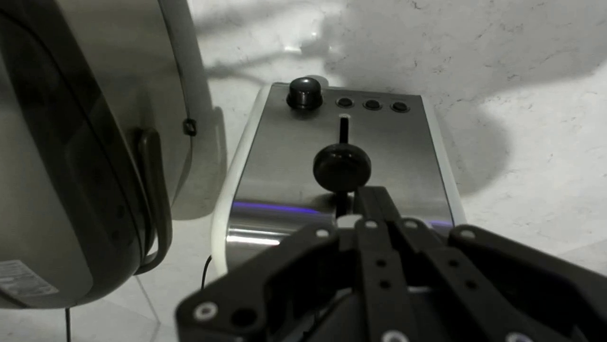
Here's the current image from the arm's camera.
Tell me the distance between the buttons at 372,104 and the dial at 305,92. Measure in centimeters.
5.7 cm

I'd like the distance from the camera to the point at 185,176. Measure in centimeters.
36.1 cm

Is the buttons at 372,104 or the point at 143,179 the nearer one?
The point at 143,179

